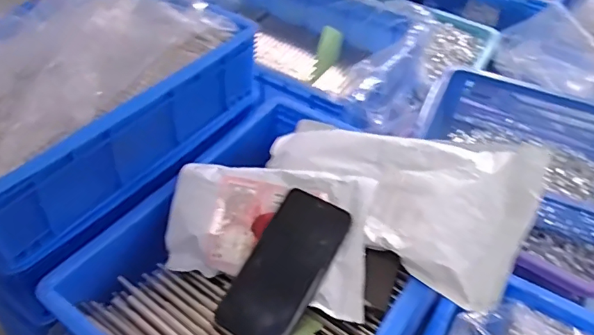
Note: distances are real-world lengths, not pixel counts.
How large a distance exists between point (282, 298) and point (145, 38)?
1.054 feet

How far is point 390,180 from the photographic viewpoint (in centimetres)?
54.3

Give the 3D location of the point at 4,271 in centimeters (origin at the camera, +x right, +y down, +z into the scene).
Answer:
(-28.8, 10.3, 47.0)

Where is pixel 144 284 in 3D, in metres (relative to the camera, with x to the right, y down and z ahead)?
(-0.162, 0.124, 0.518)

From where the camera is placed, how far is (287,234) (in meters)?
0.519

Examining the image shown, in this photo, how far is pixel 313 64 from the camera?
35.75 inches

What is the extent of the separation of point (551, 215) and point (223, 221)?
18.86 inches

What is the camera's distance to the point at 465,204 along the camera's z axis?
1.719 feet

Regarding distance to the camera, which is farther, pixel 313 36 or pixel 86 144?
pixel 313 36

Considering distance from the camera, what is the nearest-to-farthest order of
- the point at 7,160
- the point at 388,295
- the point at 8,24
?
the point at 7,160 < the point at 388,295 < the point at 8,24

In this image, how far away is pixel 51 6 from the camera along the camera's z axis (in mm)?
606

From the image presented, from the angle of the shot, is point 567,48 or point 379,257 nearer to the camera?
point 379,257

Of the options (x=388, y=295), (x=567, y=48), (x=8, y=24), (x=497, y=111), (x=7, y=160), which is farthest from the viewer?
(x=567, y=48)

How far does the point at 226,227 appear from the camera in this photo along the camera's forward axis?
1.728 ft

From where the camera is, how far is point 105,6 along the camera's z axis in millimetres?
496

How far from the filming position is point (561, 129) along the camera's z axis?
3.295 ft

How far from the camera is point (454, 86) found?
81.7cm

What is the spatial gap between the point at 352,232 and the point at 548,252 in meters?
0.369

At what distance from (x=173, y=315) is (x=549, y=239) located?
21.12 inches

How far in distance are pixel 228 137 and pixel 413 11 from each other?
1.474ft

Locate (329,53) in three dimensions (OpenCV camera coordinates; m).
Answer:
(0.056, -0.202, 0.897)

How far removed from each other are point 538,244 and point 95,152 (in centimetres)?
60.5

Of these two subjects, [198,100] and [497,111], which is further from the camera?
[497,111]
